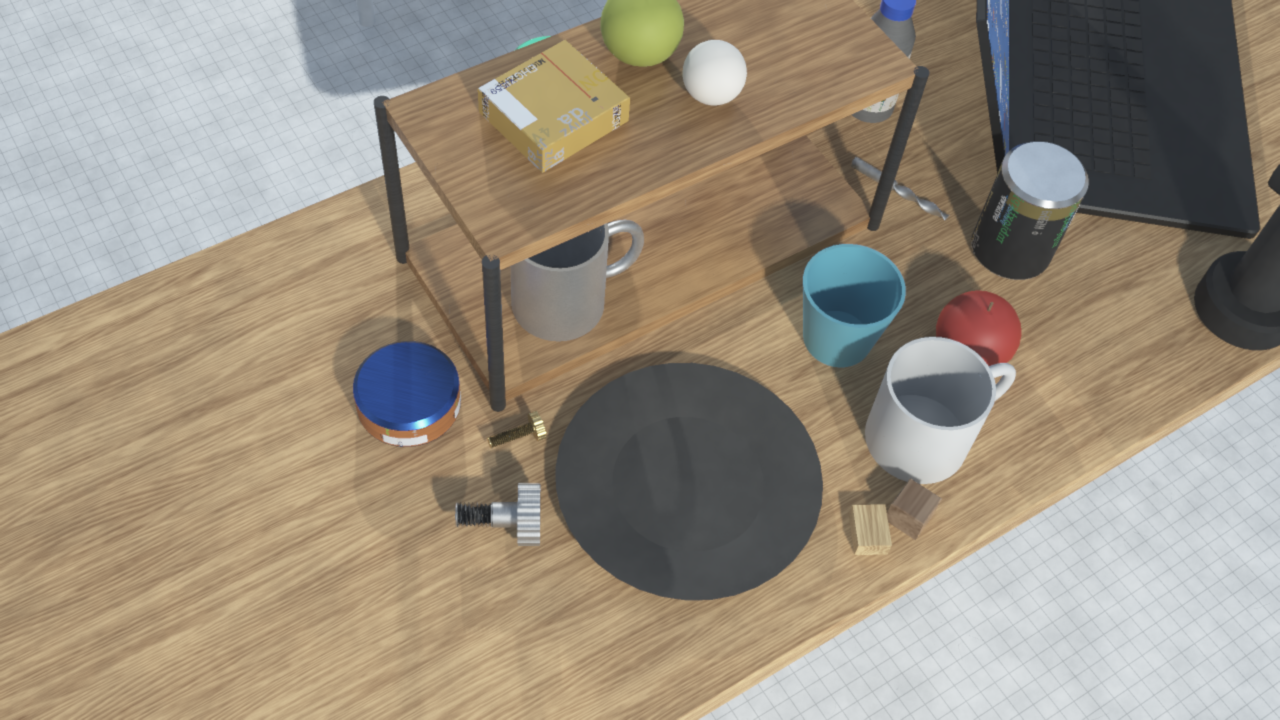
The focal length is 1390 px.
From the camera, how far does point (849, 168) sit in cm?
131.4

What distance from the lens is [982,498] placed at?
1.130m

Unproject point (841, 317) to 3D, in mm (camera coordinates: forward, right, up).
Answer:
(1215, 176, 37)

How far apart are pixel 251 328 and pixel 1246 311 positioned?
855 millimetres

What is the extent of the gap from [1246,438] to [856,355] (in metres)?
1.130

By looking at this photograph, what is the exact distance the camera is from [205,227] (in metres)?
2.140

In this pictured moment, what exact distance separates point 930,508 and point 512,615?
1.099ft

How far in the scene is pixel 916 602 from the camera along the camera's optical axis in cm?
187.0

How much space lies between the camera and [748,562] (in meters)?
1.074

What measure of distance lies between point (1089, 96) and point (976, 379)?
413mm

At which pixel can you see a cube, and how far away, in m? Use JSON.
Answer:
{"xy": [913, 509], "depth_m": 1.087}

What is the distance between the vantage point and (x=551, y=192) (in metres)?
1.023

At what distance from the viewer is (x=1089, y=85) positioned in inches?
54.16

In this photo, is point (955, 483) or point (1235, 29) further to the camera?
point (1235, 29)

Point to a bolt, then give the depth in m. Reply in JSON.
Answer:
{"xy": [520, 431], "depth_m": 1.120}

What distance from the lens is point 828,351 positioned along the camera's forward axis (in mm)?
1169

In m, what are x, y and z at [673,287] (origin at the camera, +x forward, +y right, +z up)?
(1.208, 0.029, 0.063)

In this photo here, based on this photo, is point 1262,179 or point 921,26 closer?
point 1262,179
